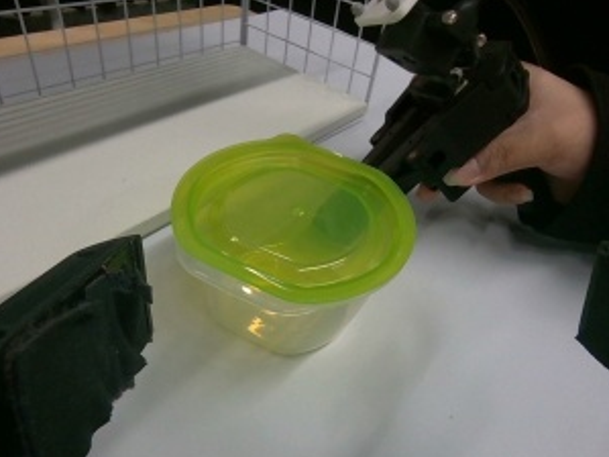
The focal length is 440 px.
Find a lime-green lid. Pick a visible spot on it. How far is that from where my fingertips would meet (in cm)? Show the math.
Where the fingertips would meet: at (361, 268), depth ≈ 11.4 cm
Lime-green lid: at (294, 233), depth ≈ 21.0 cm
Forward = object depth − fingertip depth = 21.0 − 11.4 = 9.6 cm
Right of the fingertips ≈ -2.4 cm
Down from the fingertips ≈ -1.0 cm
Distance = √(forward² + right² + down²) = √(9.6² + (-2.4)² + (-1.0)²) = 9.9 cm
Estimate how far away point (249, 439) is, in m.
0.178
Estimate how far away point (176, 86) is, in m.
0.356
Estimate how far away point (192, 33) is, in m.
0.481
